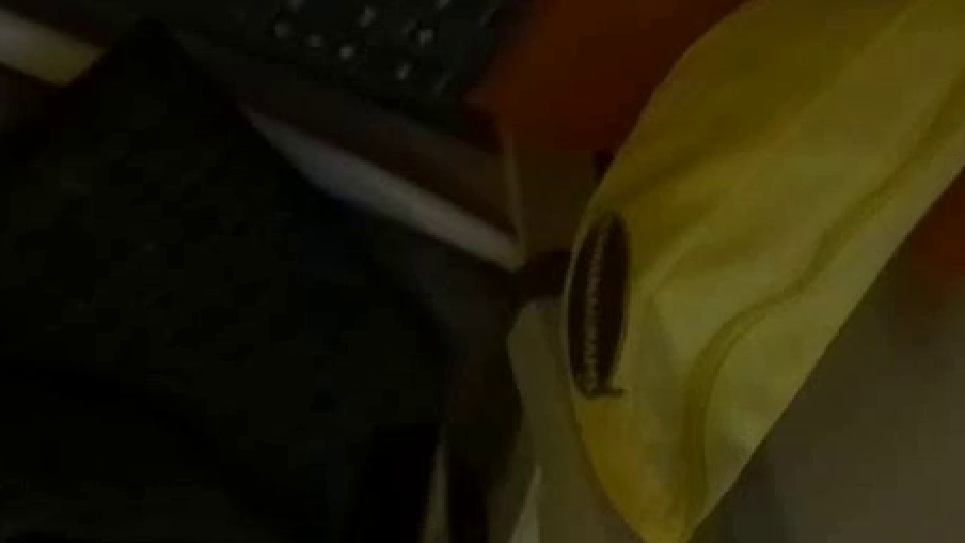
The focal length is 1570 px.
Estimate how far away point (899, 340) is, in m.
0.743
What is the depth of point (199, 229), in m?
0.646
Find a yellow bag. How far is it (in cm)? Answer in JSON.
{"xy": [820, 112], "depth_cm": 40.2}
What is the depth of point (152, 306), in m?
0.651
